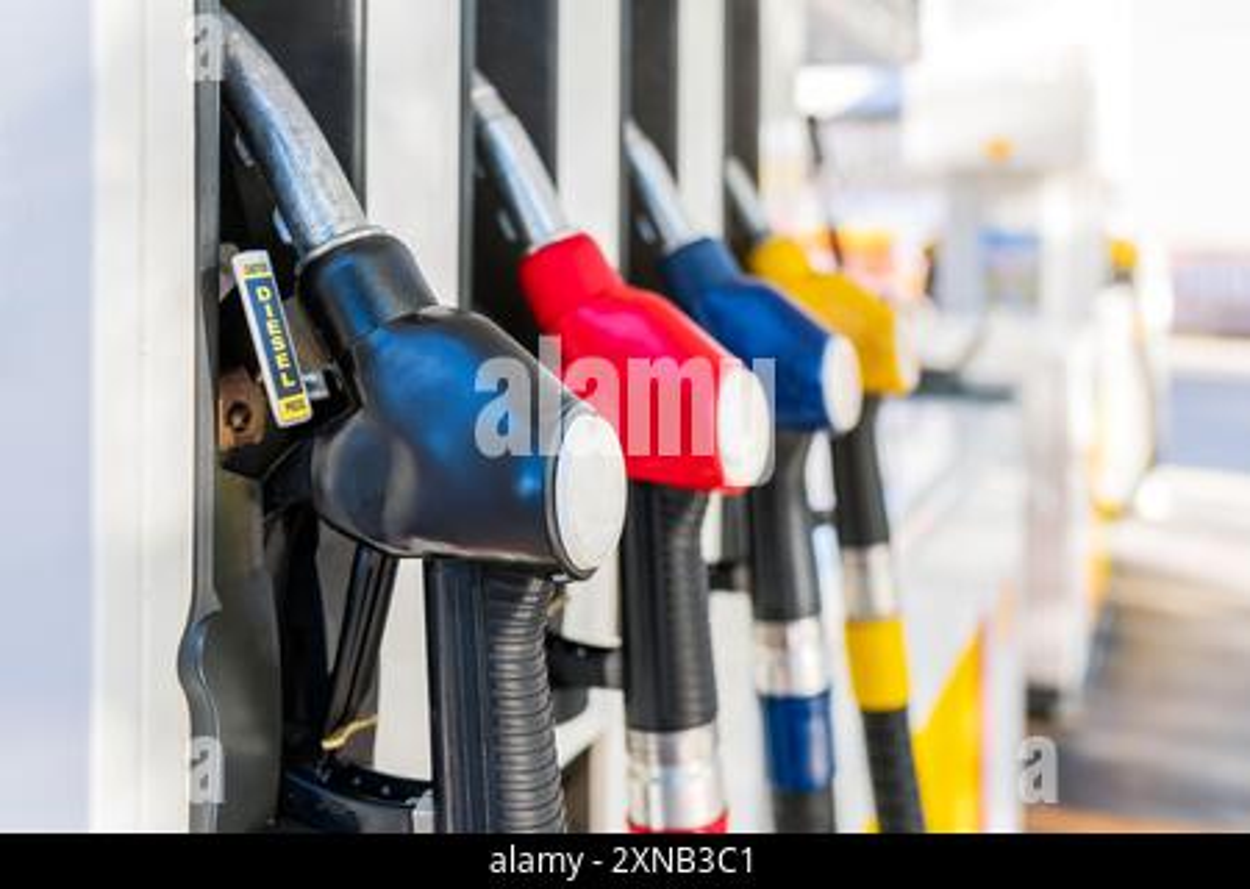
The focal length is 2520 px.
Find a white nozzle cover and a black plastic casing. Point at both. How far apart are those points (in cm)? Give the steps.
White nozzle cover: at (590, 490), depth ~ 107.4 cm
Black plastic casing: at (431, 418), depth ~ 107.5 cm
Gap across the image ~ 7.4 cm
Depth gap = 107.5 - 107.4 = 0.1 cm
Distance = sqrt(gap across the image**2 + depth gap**2) = sqrt(7.4**2 + 0.1**2) = 7.4 cm
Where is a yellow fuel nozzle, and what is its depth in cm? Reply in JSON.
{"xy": [843, 312], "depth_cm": 166.0}
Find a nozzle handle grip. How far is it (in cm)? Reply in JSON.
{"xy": [668, 612], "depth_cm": 132.2}
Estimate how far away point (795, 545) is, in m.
1.550
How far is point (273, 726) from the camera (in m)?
1.219
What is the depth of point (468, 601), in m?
1.113
